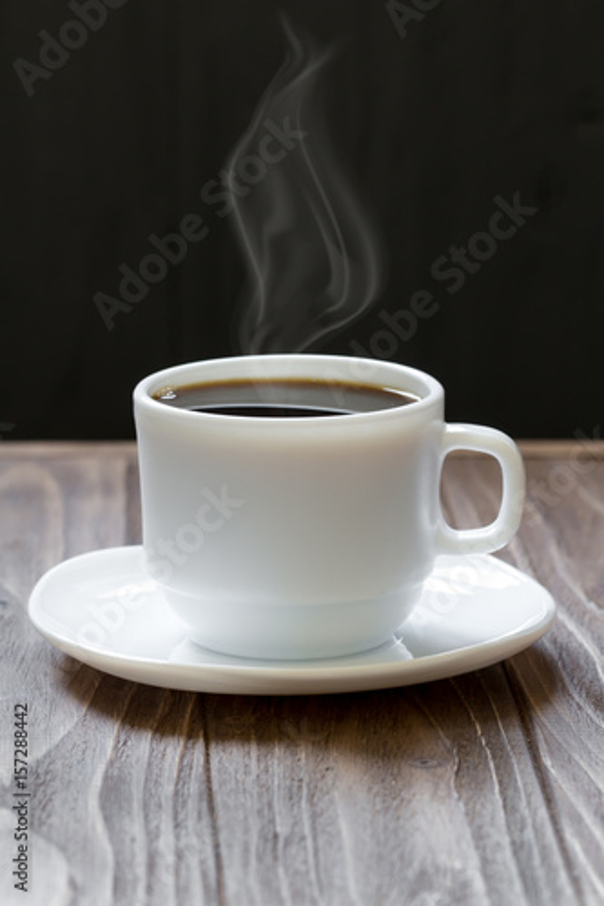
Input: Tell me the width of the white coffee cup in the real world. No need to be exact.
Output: 8 cm
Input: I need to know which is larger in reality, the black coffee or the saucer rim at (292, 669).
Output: the saucer rim
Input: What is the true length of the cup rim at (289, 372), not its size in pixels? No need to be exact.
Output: 9 cm
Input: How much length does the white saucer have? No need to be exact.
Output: 14 cm
